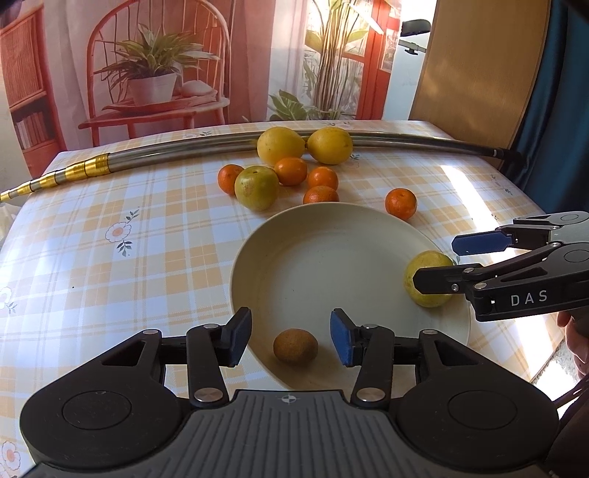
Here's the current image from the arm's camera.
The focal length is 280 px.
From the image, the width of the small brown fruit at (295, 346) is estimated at 0.030m.
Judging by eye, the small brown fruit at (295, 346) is 0.162m from the camera.
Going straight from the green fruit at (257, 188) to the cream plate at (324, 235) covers 0.080m.
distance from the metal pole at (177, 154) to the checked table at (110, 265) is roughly 0.193m
